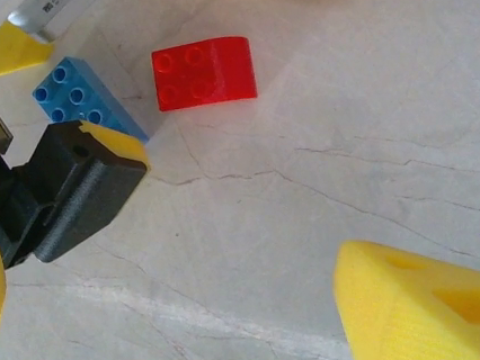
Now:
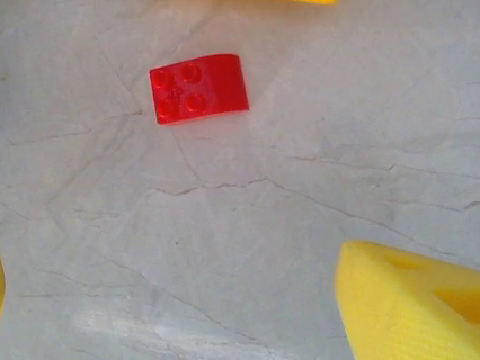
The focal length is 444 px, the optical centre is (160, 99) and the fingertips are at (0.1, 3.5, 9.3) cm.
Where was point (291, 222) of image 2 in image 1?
[298, 216]
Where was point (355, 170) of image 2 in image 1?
[369, 164]
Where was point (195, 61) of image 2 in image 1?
[201, 44]
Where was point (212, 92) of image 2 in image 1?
[219, 78]
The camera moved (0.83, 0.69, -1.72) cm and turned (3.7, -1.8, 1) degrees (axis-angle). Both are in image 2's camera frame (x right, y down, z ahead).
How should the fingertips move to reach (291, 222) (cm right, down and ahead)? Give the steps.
In image 1: (298, 216)
Lens distortion: small
Without the rotation = (298, 216) rotated by (-3.7, 1.8, -1) degrees = (319, 246)
Parallax in x = 319 - 291 = 28 px
Pixels from centre = 319 - 160 = 159 px
Depth = (focal length × move right - pixels from centre × move ahead) / parallax = (444 × 0.83 - 159 × (-1.72)) / 28 = (368.52 - (-273.48)) / 28 = 642 / 28 = 22.9 cm
Right of the camera = (x - centre x) × depth / focal length = (291 - 160) × 22.9 / 444 = 6.8 cm
Down from the camera = (y - centre y) × depth / focal length = (222 - 99) × 22.9 / 444 = 6.3 cm
From the fingertips = (right, down, depth) - fingertips = (6.8, 6.3, 22.9) - (0.1, 3.5, 9.3) = (6.7, 2.8, 13.6) cm
Between the fingers? no
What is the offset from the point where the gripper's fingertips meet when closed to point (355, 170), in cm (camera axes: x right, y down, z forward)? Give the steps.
In image 1: (369, 164)
Lens distortion: small
Without the rotation = (369, 164) rotated by (-3.7, 1.8, -1) degrees = (390, 191)
Parallax in x = 390 - 355 = 35 px
Pixels from centre = 390 - 160 = 230 px
Depth = (focal length × move right - pixels from centre × move ahead) / parallax = (444 × 0.83 - 230 × (-1.72)) / 35 = (368.52 - (-395.6)) / 35 = 764.12 / 35 = 21.8 cm
Right of the camera = (x - centre x) × depth / focal length = (355 - 160) × 21.8 / 444 = 9.6 cm
Down from the camera = (y - centre y) × depth / focal length = (170 - 99) × 21.8 / 444 = 3.5 cm
From the fingertips = (right, down, depth) - fingertips = (9.6, 3.5, 21.8) - (0.1, 3.5, 9.3) = (9.5, 0.0, 12.5) cm
Between the fingers? no
